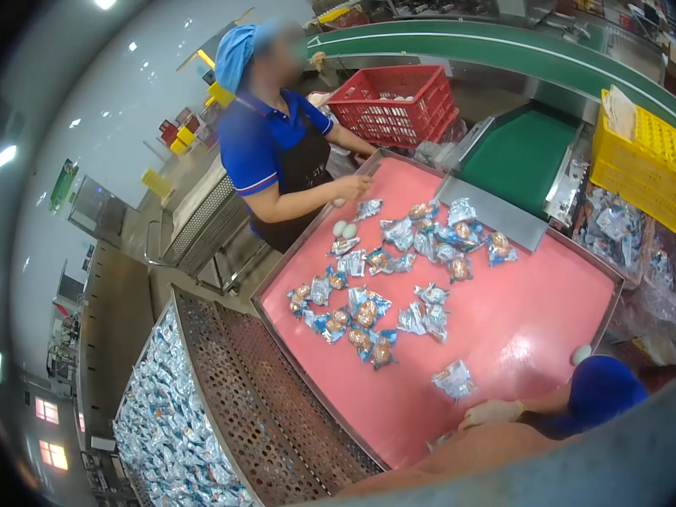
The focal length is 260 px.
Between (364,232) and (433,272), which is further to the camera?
(364,232)

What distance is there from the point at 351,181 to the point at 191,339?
25.00 inches

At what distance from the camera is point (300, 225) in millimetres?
972

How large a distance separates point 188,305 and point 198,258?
163.1cm

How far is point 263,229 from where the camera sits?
101.4 cm

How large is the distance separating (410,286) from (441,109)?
0.767 meters

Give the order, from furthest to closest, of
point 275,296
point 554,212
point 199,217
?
point 199,217, point 275,296, point 554,212

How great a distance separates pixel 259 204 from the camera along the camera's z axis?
0.759 m

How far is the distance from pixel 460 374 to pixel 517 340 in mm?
180

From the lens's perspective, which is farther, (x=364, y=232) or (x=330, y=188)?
(x=364, y=232)

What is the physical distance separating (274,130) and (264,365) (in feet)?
2.235

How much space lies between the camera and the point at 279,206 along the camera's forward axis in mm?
762

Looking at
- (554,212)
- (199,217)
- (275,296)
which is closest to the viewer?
(554,212)

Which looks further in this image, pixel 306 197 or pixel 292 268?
pixel 292 268

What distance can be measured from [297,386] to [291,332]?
206 millimetres

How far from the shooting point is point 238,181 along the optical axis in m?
0.699

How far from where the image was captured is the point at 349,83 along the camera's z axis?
106.1 centimetres

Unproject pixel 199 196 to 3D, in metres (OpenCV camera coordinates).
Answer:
(-1.464, -0.594, 2.416)

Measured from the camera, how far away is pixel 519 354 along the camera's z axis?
20.33 inches

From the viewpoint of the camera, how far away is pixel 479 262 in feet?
2.168

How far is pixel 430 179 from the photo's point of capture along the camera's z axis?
84.6 centimetres

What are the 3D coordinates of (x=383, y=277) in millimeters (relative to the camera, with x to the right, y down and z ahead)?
(139, 73, 786)

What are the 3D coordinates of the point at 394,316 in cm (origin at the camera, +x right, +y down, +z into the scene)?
(15.6, 17.7, 70.5)
